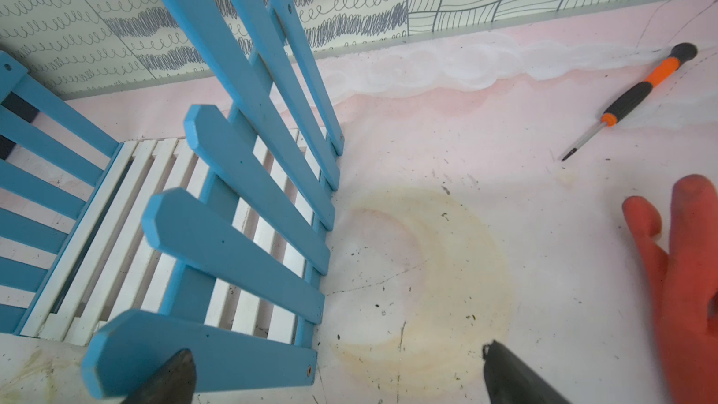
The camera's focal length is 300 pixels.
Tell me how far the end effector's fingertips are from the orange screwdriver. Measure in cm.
35.9 cm

